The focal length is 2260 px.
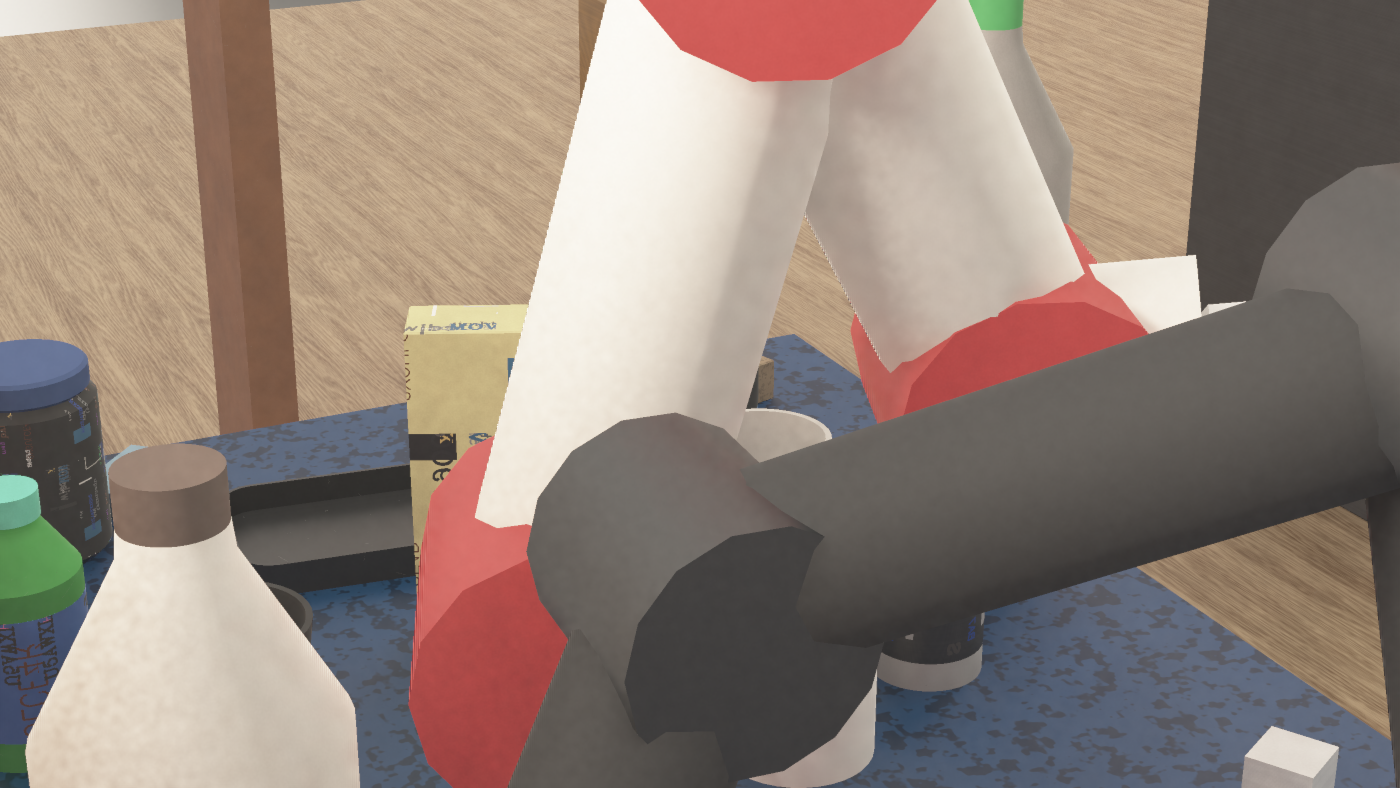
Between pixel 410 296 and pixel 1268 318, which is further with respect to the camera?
pixel 410 296

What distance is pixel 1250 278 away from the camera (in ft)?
9.757

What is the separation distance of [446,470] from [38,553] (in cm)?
19.1

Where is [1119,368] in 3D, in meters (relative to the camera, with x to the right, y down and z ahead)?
(0.093, -0.006, 0.502)

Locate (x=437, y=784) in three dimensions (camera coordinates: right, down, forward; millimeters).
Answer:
(-118, 176, 1019)

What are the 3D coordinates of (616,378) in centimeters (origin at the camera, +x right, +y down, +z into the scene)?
(-2.6, -0.5, 71.2)

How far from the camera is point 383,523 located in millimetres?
1261

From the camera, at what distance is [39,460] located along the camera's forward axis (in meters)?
1.178

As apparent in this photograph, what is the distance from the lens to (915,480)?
1.673ft

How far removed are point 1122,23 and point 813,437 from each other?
4.429m

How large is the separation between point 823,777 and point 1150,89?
13.033ft

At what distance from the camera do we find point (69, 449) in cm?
118.7

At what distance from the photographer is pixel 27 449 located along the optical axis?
1.174 m

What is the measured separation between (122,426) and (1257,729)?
7.602ft

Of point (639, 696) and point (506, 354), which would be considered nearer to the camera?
point (639, 696)

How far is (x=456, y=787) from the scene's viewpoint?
744 millimetres

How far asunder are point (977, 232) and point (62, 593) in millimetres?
481

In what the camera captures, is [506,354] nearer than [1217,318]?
No

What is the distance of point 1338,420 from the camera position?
1.577 ft

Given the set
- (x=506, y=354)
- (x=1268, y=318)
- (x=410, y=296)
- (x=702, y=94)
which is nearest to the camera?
(x=1268, y=318)

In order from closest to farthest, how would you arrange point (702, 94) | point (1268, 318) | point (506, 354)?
point (1268, 318), point (702, 94), point (506, 354)

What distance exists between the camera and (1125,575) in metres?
1.211

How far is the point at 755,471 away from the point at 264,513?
0.782 metres
